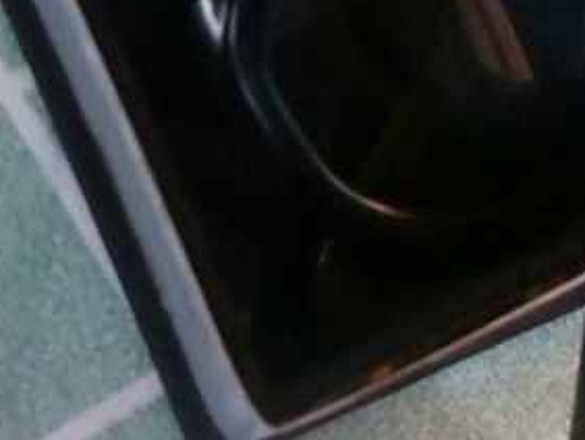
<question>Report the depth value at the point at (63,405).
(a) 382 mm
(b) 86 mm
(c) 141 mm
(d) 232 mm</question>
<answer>c</answer>
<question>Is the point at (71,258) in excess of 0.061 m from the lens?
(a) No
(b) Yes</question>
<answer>b</answer>
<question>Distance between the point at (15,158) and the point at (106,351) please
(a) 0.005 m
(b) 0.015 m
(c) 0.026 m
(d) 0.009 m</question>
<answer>c</answer>
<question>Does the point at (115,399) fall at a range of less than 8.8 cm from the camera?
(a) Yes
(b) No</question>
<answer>b</answer>
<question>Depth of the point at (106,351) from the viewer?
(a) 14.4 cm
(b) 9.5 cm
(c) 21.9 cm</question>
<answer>a</answer>
